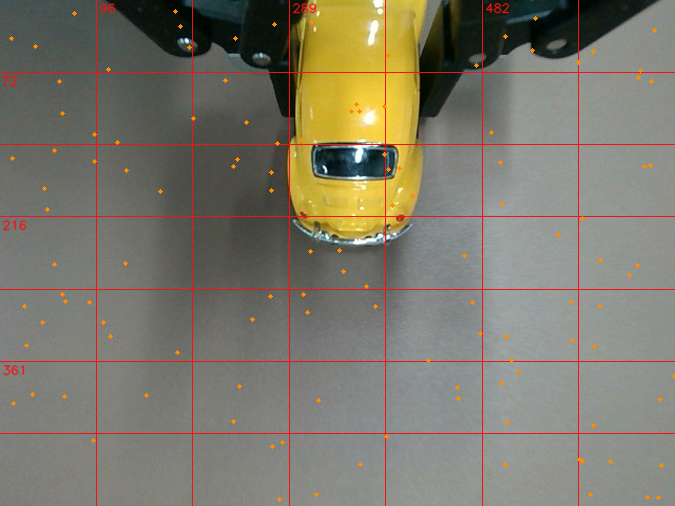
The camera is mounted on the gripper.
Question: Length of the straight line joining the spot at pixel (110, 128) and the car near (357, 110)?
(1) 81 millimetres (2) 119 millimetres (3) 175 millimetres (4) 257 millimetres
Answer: 2

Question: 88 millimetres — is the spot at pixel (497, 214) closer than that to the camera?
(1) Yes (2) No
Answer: 2

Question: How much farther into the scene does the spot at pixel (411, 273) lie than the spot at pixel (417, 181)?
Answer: 22 millimetres

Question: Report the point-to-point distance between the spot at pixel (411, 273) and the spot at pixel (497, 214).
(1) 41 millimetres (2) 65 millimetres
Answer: 1

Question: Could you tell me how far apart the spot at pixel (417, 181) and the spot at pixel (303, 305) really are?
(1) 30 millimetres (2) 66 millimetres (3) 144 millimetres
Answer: 2

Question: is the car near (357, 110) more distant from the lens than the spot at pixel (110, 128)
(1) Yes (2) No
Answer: 2

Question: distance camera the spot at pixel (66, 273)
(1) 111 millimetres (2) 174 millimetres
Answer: 2

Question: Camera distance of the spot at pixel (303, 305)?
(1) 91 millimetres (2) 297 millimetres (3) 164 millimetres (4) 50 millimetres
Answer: 3

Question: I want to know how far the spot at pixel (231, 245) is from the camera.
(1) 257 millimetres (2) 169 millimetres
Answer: 2

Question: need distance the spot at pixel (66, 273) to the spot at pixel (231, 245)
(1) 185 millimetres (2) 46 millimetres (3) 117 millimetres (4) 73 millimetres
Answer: 4

